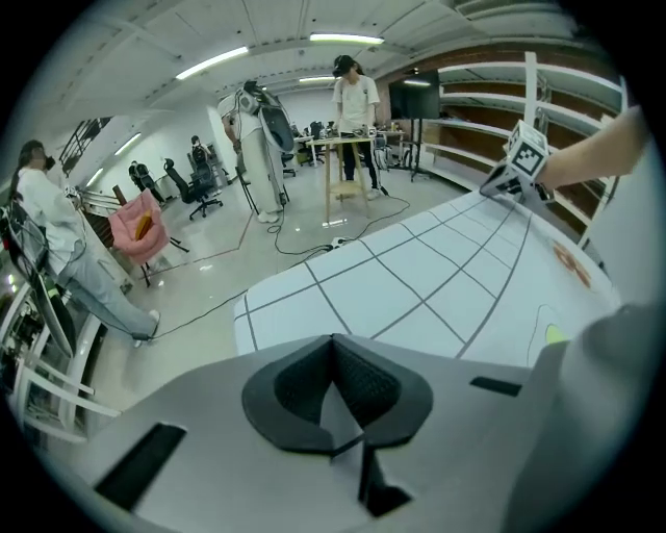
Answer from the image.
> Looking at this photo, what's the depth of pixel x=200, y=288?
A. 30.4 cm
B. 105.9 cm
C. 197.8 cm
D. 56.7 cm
B.
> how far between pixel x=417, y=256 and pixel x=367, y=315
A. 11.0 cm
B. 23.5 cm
A.
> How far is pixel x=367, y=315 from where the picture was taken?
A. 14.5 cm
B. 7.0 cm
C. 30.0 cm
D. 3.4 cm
A.
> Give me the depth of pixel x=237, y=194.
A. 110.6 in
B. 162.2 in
A.
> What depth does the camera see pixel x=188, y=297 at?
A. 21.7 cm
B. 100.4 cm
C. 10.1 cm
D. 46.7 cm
B.
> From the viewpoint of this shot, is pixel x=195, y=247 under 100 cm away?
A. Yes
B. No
B.
